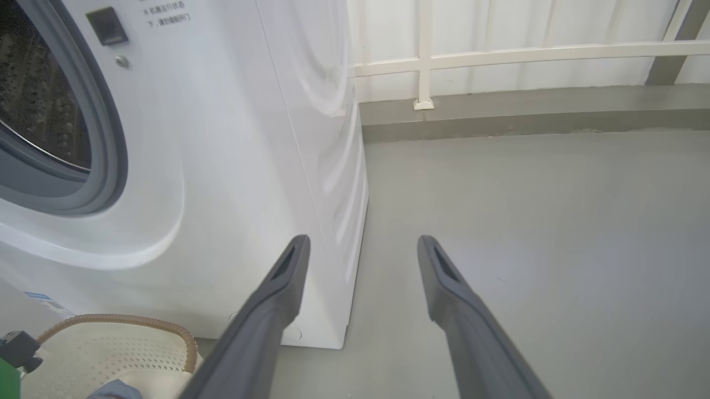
Need the farther of the surface at column 365, row 44 and the surface at column 582, row 261 from the camera.
Answer:
The surface at column 365, row 44
Say how far the surface at column 365, row 44 is from the surface at column 435, row 50. Roughly is fine.
Answer:
226mm
what is distance of the surface at column 583, row 111 to the camera
Roughly is fine.
Answer:
810mm
Is it the surface at column 467, row 263 or the surface at column 435, row 50 that's closer to the camera?
Answer:
The surface at column 467, row 263
